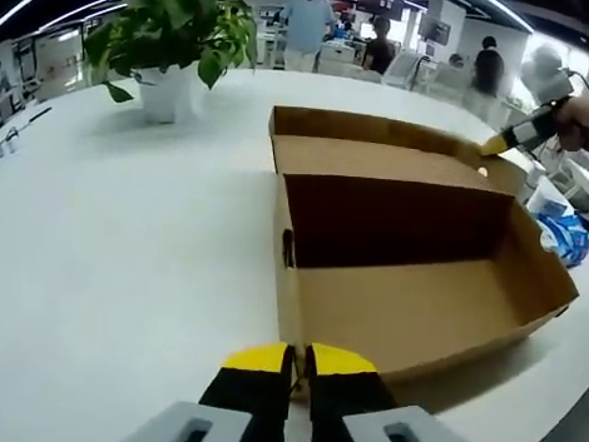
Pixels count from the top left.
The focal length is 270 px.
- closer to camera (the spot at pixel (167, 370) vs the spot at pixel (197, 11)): the spot at pixel (167, 370)
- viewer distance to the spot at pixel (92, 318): 0.180 m
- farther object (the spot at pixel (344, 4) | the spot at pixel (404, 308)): the spot at pixel (344, 4)
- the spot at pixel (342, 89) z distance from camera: 0.794 m
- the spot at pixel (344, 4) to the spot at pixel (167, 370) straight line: 6.702 m
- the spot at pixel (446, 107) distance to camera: 0.933 m
